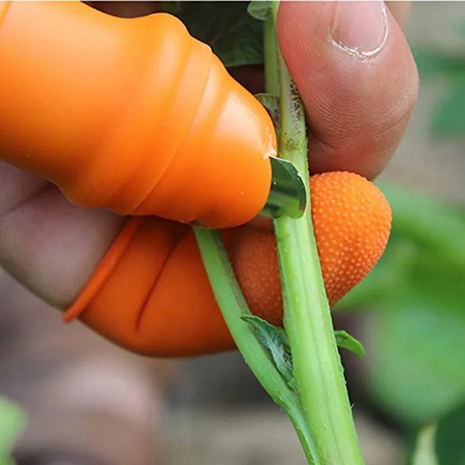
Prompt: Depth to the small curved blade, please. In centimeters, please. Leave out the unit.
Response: 18.0

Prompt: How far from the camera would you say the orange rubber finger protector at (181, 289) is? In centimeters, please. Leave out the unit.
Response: 20.9

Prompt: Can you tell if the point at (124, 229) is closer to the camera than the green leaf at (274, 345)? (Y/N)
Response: N

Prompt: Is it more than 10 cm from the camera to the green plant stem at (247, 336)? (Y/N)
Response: Y

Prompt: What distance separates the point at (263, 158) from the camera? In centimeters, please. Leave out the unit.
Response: 17.5

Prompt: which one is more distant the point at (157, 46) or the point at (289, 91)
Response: point at (289, 91)

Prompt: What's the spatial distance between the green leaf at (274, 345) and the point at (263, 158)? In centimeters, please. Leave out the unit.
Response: 2.7

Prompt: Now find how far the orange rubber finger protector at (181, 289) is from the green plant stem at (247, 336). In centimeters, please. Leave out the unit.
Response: 2.7

